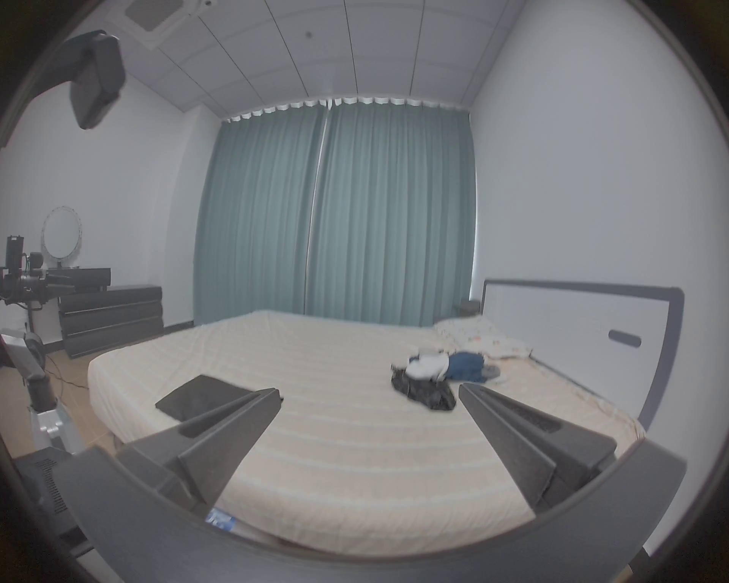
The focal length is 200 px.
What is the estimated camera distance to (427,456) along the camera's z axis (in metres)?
0.360

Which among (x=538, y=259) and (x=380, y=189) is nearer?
(x=538, y=259)

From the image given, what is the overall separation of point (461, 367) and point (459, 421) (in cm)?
25.3

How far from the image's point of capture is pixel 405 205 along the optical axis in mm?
1858

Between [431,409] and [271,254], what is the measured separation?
2041 millimetres

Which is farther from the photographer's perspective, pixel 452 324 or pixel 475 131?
pixel 475 131

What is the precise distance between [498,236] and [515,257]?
0.316 meters

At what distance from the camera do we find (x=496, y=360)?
0.889m

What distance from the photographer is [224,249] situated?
203.0cm

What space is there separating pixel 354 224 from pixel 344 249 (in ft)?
0.901

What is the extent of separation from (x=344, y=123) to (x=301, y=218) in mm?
1236

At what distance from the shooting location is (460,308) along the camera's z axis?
1.870 meters

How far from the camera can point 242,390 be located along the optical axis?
523 mm

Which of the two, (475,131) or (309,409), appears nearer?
(309,409)

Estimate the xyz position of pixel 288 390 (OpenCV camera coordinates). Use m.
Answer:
(-0.249, 0.326, 0.588)

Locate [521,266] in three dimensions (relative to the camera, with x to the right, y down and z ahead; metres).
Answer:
(1.050, -0.172, 1.094)

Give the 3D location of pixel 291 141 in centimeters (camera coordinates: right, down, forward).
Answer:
(-83.8, -174.8, 186.3)

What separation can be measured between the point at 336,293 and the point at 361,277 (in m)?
0.299

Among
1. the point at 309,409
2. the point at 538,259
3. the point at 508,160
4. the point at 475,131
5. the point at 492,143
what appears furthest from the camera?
the point at 475,131

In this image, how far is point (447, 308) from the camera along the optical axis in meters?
1.946

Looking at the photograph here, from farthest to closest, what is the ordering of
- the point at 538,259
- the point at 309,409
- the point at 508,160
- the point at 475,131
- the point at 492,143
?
the point at 475,131 → the point at 492,143 → the point at 508,160 → the point at 538,259 → the point at 309,409

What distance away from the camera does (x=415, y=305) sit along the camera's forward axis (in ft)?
6.387

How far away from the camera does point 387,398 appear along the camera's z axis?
60.2 cm
